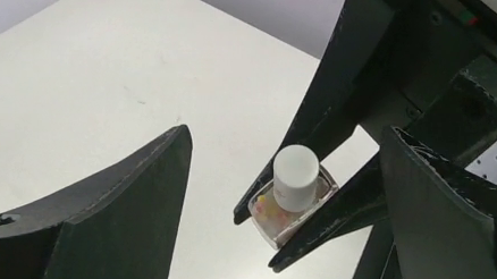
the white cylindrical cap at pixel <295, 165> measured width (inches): 0.6
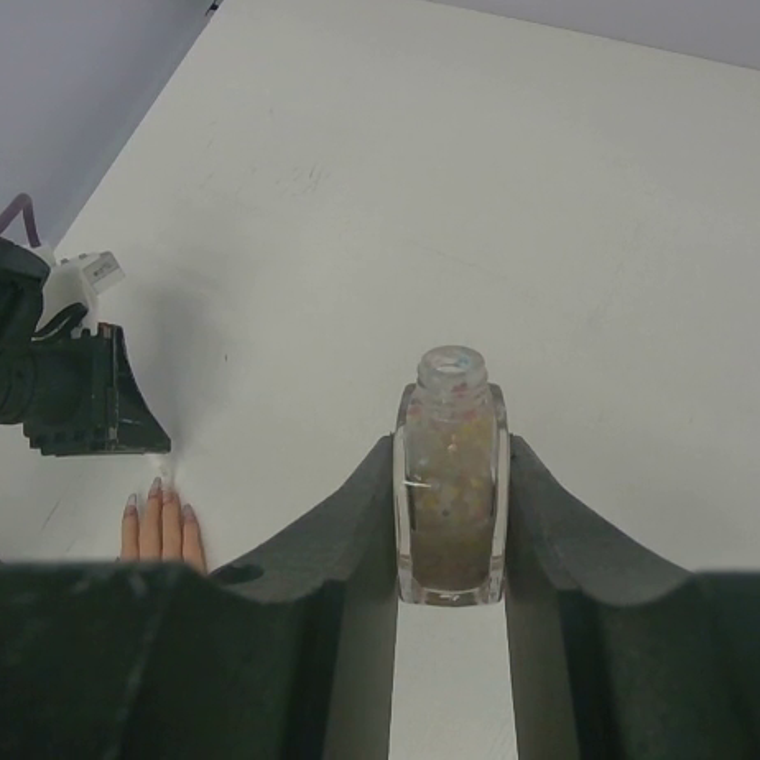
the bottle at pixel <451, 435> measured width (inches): 0.8
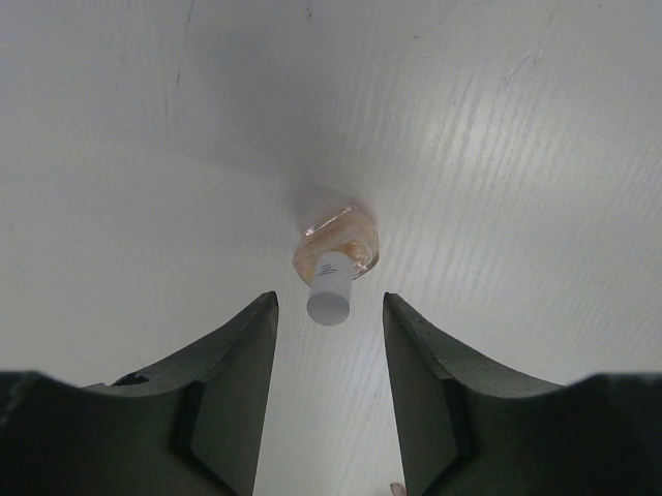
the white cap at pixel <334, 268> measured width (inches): 0.6
